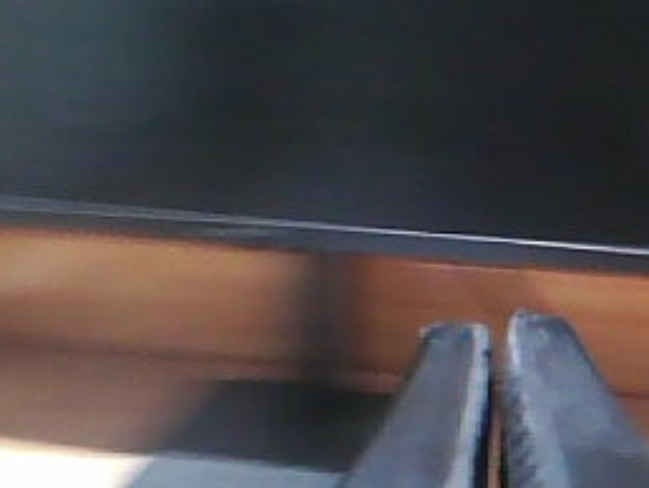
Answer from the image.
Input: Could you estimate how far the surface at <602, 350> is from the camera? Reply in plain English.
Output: The z-distance from the camera to the surface at <602, 350> is 81.4 cm.
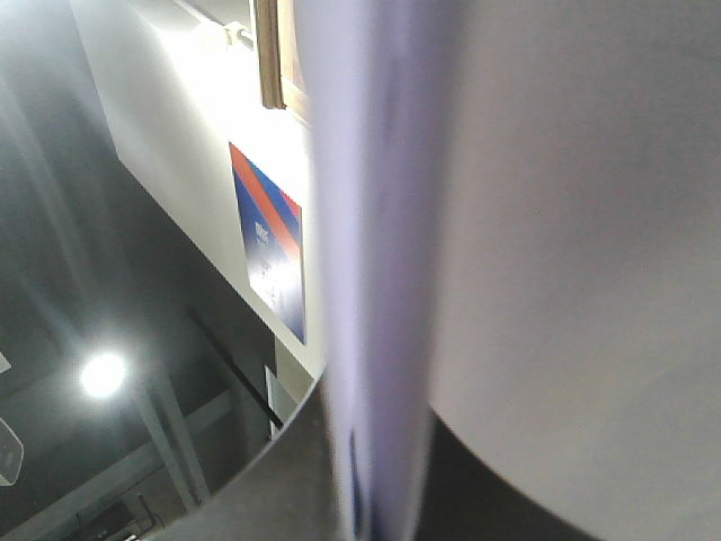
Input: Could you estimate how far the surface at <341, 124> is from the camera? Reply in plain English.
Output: The z-distance from the camera to the surface at <341, 124> is 10.2 cm.
